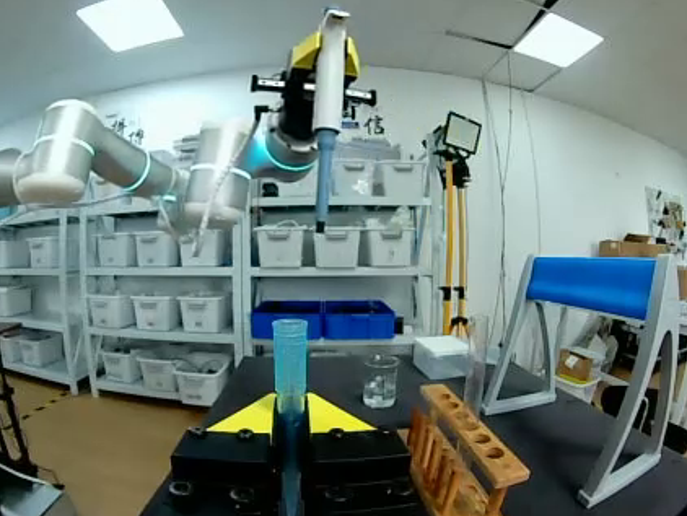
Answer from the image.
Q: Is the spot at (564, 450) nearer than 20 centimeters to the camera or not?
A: Nope.
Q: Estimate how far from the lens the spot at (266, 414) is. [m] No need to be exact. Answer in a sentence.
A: Looking through the camera, the spot at (266, 414) is about 0.10 meters away.
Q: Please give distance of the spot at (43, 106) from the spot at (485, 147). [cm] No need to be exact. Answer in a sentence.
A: In the real scene, the spot at (43, 106) and the spot at (485, 147) are separated by 428 centimeters, point to point.
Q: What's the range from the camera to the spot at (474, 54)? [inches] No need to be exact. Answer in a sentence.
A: In this image, the depth of the spot at (474, 54) is roughly 90 inches.
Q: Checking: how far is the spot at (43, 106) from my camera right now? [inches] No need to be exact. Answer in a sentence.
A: The spot at (43, 106) appears at a camera distance of 87 inches.
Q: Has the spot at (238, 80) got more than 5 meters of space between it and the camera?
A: Nope.
